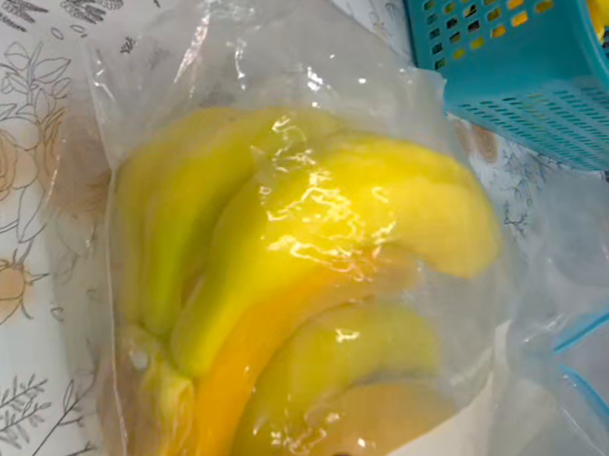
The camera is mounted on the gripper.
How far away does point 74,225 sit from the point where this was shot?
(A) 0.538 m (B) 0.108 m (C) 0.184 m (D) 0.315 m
C
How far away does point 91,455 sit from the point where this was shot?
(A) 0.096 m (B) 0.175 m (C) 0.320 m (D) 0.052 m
B
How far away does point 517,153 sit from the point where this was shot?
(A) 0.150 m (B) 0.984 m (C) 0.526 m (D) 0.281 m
C
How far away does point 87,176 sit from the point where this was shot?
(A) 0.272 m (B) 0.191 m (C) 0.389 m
B
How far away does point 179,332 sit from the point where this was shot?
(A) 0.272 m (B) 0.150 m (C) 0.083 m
B
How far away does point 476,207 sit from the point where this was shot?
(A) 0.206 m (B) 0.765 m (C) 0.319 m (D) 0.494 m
A
